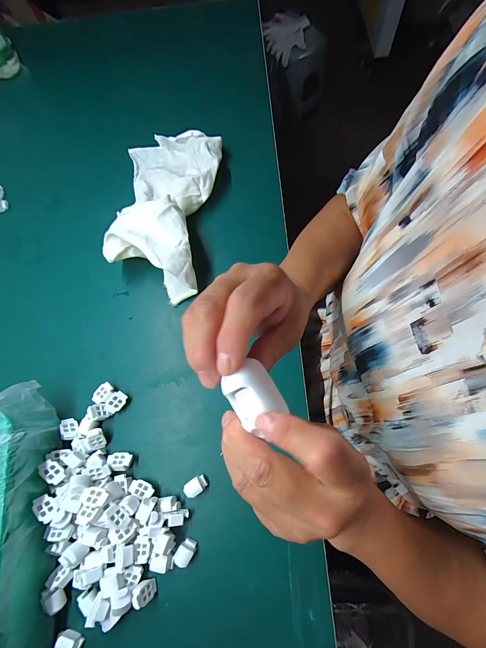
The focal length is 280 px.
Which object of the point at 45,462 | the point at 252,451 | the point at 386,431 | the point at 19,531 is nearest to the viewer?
the point at 252,451

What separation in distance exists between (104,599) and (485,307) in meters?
0.419

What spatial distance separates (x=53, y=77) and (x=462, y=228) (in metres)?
0.733

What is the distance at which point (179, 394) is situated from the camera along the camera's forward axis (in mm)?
352

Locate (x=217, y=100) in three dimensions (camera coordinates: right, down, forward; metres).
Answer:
(-0.051, -0.512, 0.770)

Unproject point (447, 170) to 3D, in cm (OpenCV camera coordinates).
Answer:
(13.3, -9.4, 18.7)

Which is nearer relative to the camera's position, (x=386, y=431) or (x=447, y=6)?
(x=386, y=431)

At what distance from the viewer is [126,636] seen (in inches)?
9.99

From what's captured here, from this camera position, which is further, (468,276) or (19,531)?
(19,531)

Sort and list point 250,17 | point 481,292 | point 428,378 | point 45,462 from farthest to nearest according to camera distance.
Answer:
point 250,17 > point 45,462 > point 428,378 > point 481,292

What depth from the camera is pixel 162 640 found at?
25.1cm

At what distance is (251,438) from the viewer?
0.472 ft

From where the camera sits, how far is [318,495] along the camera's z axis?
124 millimetres

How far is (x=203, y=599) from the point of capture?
0.258m

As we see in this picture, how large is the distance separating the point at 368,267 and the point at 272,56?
1439 mm

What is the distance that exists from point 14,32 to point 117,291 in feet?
1.681

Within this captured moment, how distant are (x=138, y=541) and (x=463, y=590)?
30.6 centimetres

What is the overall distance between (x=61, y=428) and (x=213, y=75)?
2.534 ft

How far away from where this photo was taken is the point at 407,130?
22.7 cm

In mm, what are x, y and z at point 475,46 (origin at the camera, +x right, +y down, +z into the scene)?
(138, -157, 181)

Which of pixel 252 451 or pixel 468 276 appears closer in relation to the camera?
pixel 252 451

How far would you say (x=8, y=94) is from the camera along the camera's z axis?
595mm

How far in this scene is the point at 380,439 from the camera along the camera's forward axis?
0.230m
